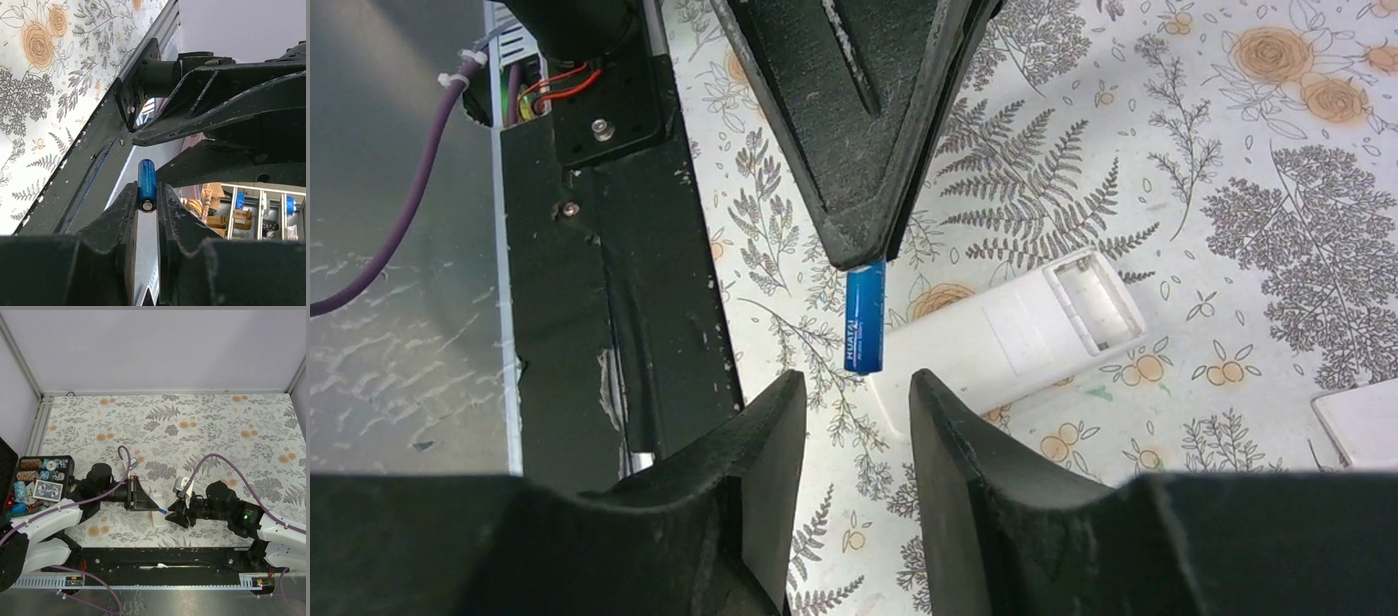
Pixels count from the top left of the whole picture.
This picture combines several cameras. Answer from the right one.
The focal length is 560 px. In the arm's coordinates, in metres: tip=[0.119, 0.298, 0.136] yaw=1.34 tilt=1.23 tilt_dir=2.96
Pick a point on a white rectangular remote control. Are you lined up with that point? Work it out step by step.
White rectangular remote control: pixel (1009, 336)
Where the gripper would land if lowered vertically: (855, 382)
Error right in the image ≈ 0.054 m
Error up in the image ≈ 0.045 m
Image right, in the arm's axes = (cos(yaw), sin(yaw)) = (cos(1.34), sin(1.34)) = (0.229, 0.973)
Image up, in the arm's axes = (-sin(yaw), cos(yaw)) = (-0.973, 0.229)
Move = error right × image right + error up × image up = 0.054 × (0.229, 0.973) + 0.045 × (-0.973, 0.229) = (-0.031, 0.063) m
Goal = tip + move = (0.119, 0.298) + (-0.031, 0.063) = (0.088, 0.361) m
Distance to move = √((-0.031)² + 0.063²) = 0.070 m
Lined up (within 0.02 m)? 0.070 ≥ 0.02, so no
